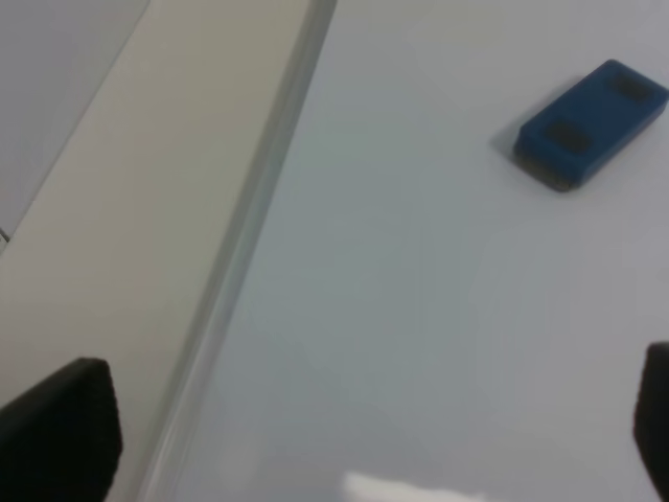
Figure out whether point x=417, y=408 or the table seen at x=127, y=208 is nearer the camera. Answer: Point x=417, y=408 is closest.
Point x=400, y=484 is less than 0.2 m from camera, true? Return a boolean. Answer: false
distance the whiteboard eraser seen at x=591, y=122 and the table seen at x=127, y=208
In meters, please. Answer: Around 0.334 m.
How far would I have to move to get from point x=453, y=372 to point x=511, y=426 in a straight line, in meters? Answer: About 0.044 m.
Work out which of the whiteboard eraser seen at x=591, y=122 and point x=511, y=426 is closer to the camera. Answer: Point x=511, y=426 sits closer.
